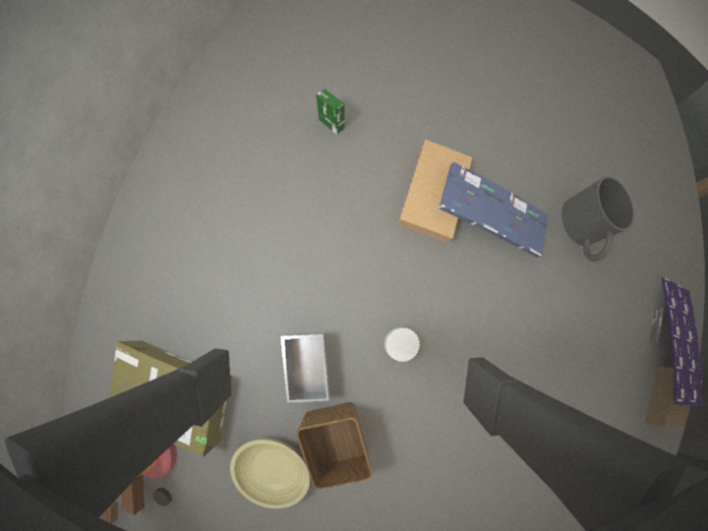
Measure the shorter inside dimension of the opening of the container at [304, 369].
About 0.040 metres.
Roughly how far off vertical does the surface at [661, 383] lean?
About 0°.
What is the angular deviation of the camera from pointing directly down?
About 11°.
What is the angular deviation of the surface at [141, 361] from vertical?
About 90°.
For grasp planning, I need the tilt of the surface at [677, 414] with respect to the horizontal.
About 0°.
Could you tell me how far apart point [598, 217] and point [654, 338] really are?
About 0.273 metres.
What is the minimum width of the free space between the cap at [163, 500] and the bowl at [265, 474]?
About 0.129 metres.
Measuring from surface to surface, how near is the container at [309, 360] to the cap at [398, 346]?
About 0.067 metres.
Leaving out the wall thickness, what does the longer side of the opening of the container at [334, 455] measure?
About 0.071 metres.
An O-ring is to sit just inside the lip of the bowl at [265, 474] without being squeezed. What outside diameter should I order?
About 0.087 metres.
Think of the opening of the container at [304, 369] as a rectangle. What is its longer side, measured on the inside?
About 0.067 metres.
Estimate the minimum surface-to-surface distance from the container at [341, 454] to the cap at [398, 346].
About 0.071 metres.
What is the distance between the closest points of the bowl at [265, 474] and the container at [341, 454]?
About 0.009 metres.
